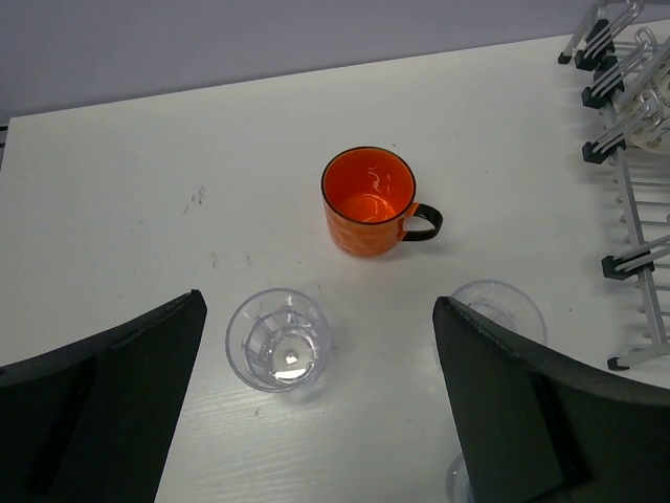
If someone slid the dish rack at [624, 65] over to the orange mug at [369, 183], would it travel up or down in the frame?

down

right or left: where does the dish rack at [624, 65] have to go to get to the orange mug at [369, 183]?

left

